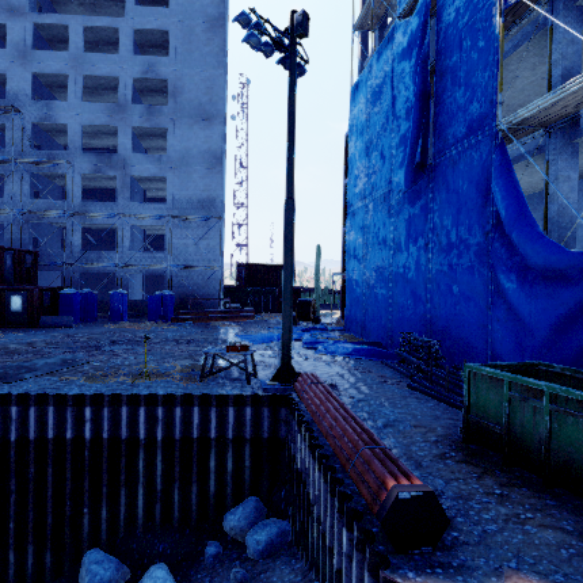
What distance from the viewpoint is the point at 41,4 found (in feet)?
116

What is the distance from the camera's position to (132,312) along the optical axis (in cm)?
3462

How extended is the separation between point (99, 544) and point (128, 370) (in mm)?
5303

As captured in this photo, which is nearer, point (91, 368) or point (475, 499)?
point (475, 499)

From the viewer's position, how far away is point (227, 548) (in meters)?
11.6

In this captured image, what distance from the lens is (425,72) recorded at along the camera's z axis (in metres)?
17.4

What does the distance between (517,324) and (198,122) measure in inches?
1199

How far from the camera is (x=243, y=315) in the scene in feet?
112

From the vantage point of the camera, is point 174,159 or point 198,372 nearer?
point 198,372

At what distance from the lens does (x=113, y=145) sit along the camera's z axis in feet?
134

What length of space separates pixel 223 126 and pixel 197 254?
10770mm

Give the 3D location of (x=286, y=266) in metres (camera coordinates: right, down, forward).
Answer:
(-0.20, -0.77, 13.19)

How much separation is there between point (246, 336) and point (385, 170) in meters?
11.8

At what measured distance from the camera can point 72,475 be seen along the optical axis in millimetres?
11724

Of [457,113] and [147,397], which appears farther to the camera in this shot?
[457,113]

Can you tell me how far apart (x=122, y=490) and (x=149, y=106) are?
3142 centimetres

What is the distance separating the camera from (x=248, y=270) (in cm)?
4508

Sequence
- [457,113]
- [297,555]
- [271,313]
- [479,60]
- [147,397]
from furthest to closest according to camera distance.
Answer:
[271,313]
[457,113]
[479,60]
[147,397]
[297,555]

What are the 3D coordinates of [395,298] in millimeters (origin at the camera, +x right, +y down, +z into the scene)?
(4745, 330, 20858)

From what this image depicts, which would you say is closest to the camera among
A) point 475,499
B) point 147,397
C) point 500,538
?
point 500,538

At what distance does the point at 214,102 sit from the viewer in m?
35.2

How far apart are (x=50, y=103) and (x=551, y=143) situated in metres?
35.2

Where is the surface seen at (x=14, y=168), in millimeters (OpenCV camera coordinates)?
(-22409, -9903, 32923)
